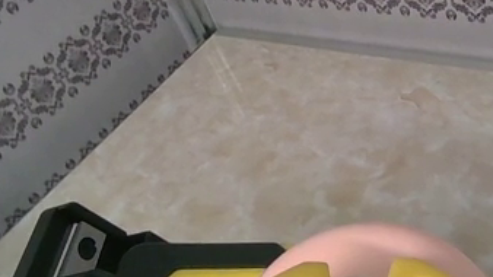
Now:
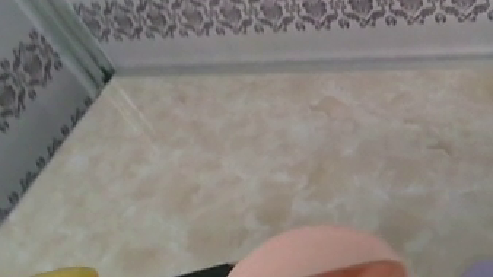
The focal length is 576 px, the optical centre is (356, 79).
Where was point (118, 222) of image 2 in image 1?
[192, 175]
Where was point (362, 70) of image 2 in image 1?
[462, 67]
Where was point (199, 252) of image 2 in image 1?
[261, 221]
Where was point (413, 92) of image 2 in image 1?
out of view
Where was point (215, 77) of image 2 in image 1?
[310, 50]
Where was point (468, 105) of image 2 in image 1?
out of view
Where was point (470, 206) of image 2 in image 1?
out of view
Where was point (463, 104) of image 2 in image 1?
out of view
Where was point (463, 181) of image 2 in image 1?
out of view
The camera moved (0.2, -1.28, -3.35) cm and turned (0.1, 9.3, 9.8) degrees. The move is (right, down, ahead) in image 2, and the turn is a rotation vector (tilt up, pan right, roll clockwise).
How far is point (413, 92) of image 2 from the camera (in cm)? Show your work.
Match in image 1: out of view, so can't triangulate
Depth by eye ~ 64.3 cm
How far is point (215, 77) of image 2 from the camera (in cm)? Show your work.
Match in image 1: (310, 50)
Lens distortion: small
With the camera's turn undone = (310, 50) rotated by (-0.1, -9.3, -9.8) degrees = (210, 67)
Parallax in y = 67 - 77 = -10 px
Pixels from centre = 67 - 79 = -12 px
Depth = (focal length * move down - pixels from centre * move ahead) / parallax = (576 * (-1.28) - (-12) * (-3.35)) / (-10) = (-737.28 - 40.2) / (-10) = -777.48 / (-10) = 77.7 cm
